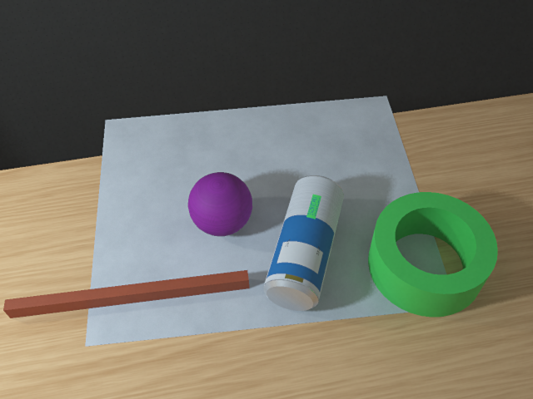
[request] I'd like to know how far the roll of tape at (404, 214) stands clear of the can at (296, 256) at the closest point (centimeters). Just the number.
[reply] 3.7
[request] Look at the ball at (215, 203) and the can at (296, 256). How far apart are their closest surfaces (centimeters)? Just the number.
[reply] 3.5
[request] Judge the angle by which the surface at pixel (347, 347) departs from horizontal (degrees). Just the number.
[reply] 0
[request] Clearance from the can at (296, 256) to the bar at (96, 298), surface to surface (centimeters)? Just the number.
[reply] 1.8
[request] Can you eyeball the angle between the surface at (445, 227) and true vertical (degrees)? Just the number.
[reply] 0
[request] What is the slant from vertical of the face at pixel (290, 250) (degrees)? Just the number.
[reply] 70
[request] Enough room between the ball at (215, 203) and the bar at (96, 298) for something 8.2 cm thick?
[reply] no
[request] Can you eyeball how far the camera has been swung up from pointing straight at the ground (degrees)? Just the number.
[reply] 37
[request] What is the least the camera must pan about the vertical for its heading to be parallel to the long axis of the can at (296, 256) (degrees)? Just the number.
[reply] 17
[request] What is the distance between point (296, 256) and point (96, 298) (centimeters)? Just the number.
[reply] 19.5
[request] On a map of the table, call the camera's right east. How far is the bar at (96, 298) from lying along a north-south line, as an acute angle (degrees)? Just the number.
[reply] 84
